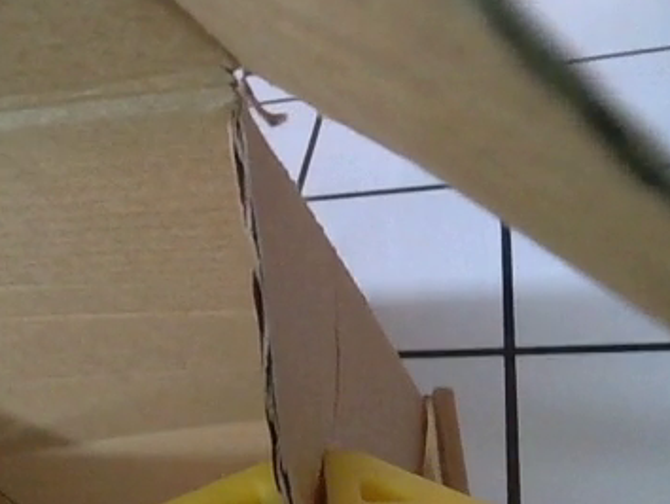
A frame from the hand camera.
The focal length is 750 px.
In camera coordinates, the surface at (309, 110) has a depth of 0.430 m.
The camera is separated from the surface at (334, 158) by 0.388 m.
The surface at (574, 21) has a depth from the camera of 0.435 m.
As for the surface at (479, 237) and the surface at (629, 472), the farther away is the surface at (479, 237).
